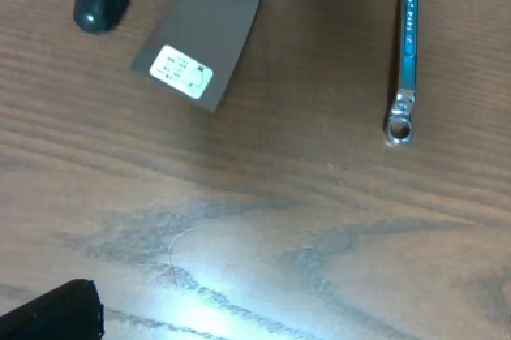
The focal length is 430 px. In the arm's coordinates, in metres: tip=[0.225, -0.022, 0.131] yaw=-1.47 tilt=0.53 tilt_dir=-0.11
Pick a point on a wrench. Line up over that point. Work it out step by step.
Wrench: at (399, 117)
Where the gripper would land: (275, 231)
Gap right in the picture ≈ 0.068 m
Gap up in the picture ≈ 0.065 m
Picture right, in the arm's axes = (cos(yaw), sin(yaw)) = (cos(-1.47), sin(-1.47)) = (0.101, -0.995)
Picture up, in the arm's axes = (-sin(yaw), cos(yaw)) = (0.995, 0.101)
Move = gap right · picture right + gap up · picture up = 0.068 · (0.101, -0.995) + 0.065 · (0.995, 0.101) = (0.072, -0.061) m
Target = tip + move = (0.225, -0.022) + (0.072, -0.061) = (0.297, -0.083) m
Length of the move = √(0.072² + (-0.061)²) = 0.094 m
Lined up to begin with (within 0.02 m)? 0.094 ≥ 0.02, so no
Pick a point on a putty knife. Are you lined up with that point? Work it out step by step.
Putty knife: at (190, 54)
Where the gripper would land: (275, 231)
Gap right in the picture ≈ -0.048 m
Gap up in the picture ≈ 0.095 m
Picture right, in the arm's axes = (cos(yaw), sin(yaw)) = (cos(-1.47), sin(-1.47)) = (0.101, -0.995)
Picture up, in the arm's axes = (-sin(yaw), cos(yaw)) = (0.995, 0.101)
Move = gap right · picture right + gap up · picture up = -0.048 · (0.101, -0.995) + 0.095 · (0.995, 0.101) = (0.090, 0.057) m
Target = tip + move = (0.225, -0.022) + (0.090, 0.057) = (0.315, 0.035) m
Length of the move = √(0.090² + 0.057²) = 0.107 m
Lined up (within 0.02 m)? 0.107 ≥ 0.02, so no
